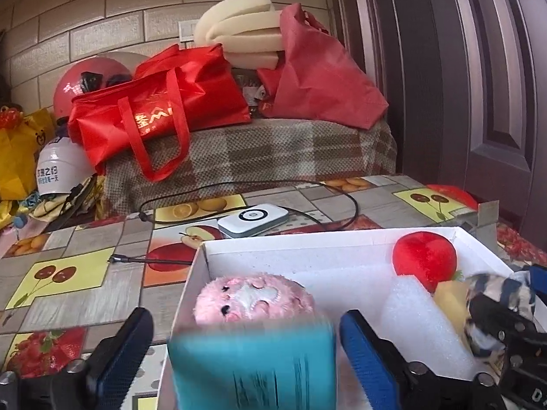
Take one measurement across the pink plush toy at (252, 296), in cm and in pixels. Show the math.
True span: about 6.6 cm
Edge pixels: (195, 302), (309, 292)
Span in the image = sqrt((309 - 195)^2 + (302 - 292)^2) = 114 px
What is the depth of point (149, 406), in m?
0.150
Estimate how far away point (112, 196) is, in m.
0.551
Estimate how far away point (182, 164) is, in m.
0.557
